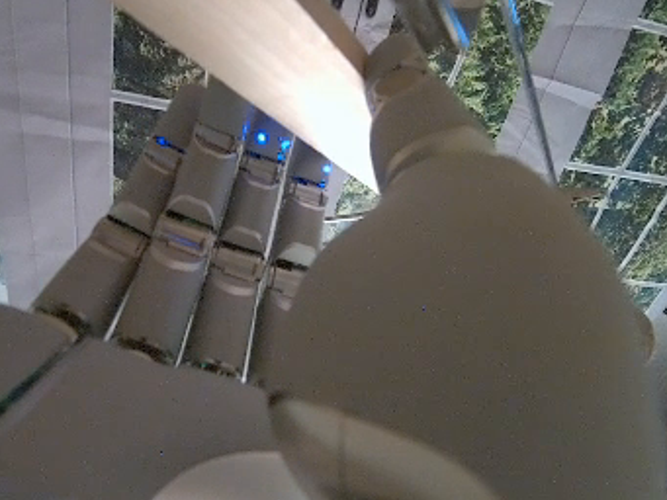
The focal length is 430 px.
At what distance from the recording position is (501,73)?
67.4 centimetres

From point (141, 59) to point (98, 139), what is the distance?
111 millimetres

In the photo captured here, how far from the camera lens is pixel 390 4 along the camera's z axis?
0.565 metres

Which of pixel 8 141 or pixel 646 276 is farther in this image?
pixel 646 276

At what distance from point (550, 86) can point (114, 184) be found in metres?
0.653

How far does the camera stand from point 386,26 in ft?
1.890

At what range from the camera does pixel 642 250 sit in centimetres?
97.4

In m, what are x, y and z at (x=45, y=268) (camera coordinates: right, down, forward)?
(-0.431, 0.025, 0.591)

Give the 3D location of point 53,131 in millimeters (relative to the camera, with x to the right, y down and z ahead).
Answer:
(-355, -139, 507)

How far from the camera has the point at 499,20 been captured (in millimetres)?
635

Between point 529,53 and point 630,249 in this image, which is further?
point 630,249

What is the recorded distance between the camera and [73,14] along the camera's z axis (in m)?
0.458

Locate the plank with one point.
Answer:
(218, 26)

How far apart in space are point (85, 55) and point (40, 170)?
0.154m

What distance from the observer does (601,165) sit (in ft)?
2.730

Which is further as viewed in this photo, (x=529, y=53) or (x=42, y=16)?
(x=529, y=53)

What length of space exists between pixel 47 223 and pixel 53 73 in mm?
194

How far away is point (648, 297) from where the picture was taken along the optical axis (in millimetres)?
1054
